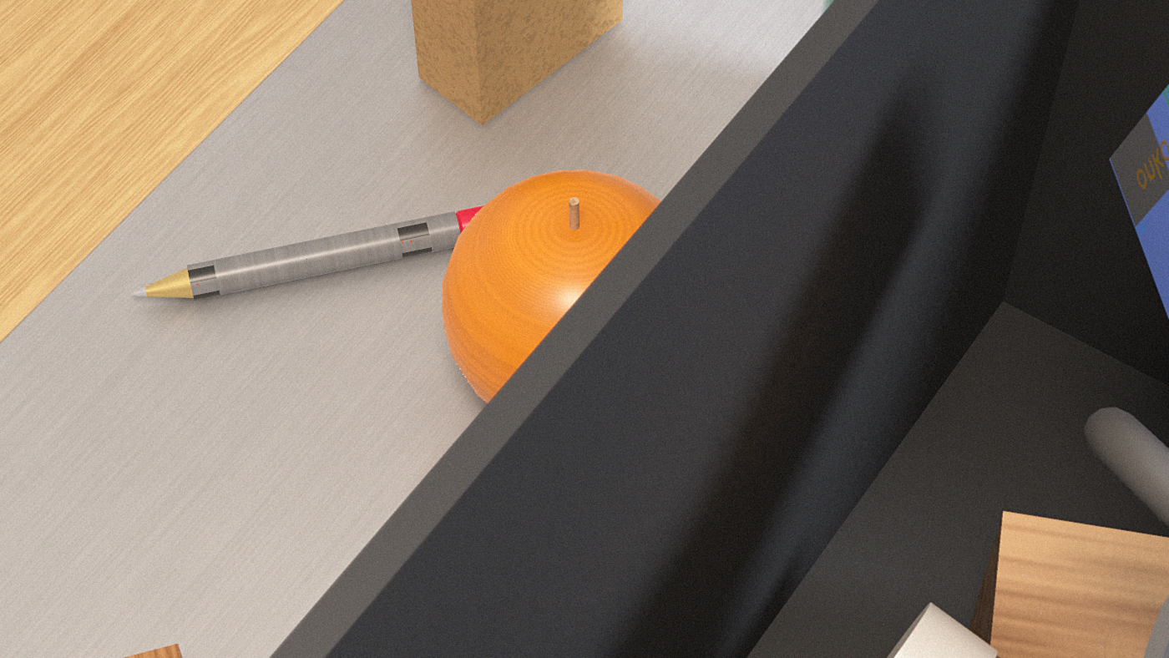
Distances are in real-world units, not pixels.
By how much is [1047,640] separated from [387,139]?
0.27 m

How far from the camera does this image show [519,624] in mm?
375

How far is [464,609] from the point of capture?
1.140ft

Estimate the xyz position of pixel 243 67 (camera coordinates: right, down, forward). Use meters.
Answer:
(-0.248, -0.190, 1.576)

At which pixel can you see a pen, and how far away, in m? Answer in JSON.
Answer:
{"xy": [312, 257], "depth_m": 0.614}

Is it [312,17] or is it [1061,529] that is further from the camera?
[312,17]

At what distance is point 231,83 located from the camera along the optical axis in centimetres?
156.6

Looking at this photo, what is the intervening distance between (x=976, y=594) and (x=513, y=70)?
8.30 inches

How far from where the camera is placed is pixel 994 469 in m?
0.58

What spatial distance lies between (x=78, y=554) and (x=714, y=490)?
0.20 metres

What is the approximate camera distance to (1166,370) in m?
0.59

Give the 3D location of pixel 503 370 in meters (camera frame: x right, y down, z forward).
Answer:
(-0.021, 0.010, 0.550)

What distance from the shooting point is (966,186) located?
1.660 feet

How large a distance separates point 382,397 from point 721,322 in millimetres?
221

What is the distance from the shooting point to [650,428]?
38.6 cm

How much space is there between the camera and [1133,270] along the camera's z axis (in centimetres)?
57.0

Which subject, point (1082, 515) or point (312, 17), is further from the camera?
point (312, 17)

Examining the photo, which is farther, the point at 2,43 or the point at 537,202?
the point at 2,43
